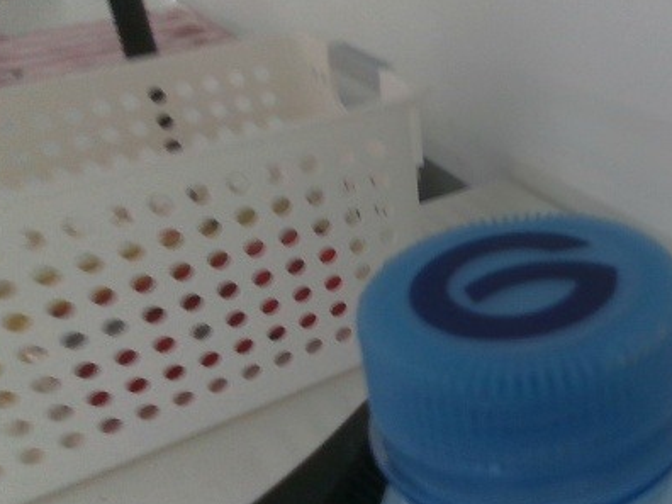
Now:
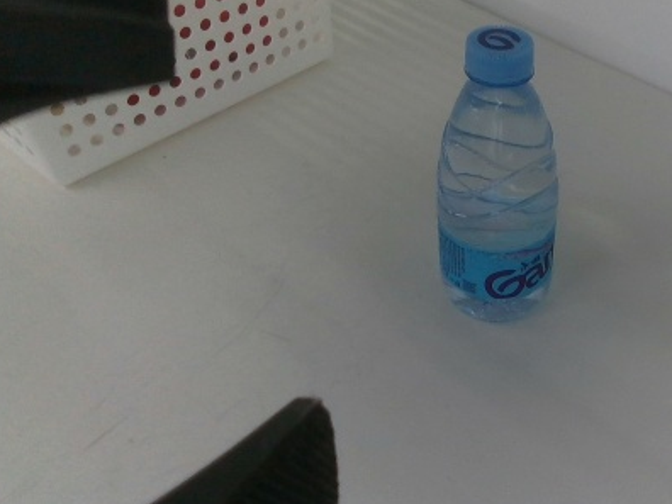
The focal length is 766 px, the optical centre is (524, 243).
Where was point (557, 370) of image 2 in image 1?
out of view
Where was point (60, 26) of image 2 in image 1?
moved
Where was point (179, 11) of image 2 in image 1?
[139, 283]
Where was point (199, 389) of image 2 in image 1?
out of view
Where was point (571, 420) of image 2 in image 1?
out of view
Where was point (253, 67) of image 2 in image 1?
[284, 358]
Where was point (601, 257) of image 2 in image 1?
out of view
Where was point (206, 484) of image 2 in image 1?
on the gripper
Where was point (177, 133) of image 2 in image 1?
[146, 457]
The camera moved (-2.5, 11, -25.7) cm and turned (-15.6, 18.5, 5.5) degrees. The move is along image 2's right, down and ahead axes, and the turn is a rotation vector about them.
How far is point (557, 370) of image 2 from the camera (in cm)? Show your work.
Same point in image 1: out of view, so can't triangulate
Depth ≈ 42.3 cm
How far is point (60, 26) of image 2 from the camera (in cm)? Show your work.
Same point in image 1: it moved, so can't triangulate
Depth ≈ 25.0 cm
